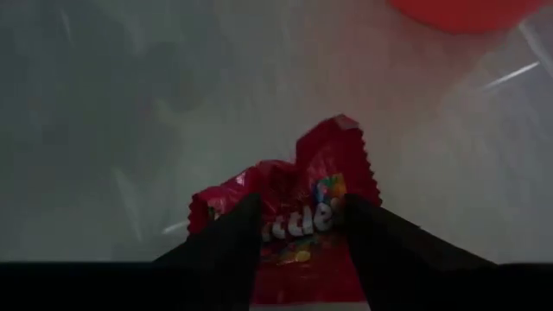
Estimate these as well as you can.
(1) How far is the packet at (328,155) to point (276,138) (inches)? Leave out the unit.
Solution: 1.1
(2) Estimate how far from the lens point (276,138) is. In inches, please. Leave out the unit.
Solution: 4.9
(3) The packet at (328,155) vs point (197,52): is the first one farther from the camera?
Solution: no
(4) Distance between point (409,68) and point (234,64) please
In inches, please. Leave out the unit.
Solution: 3.4
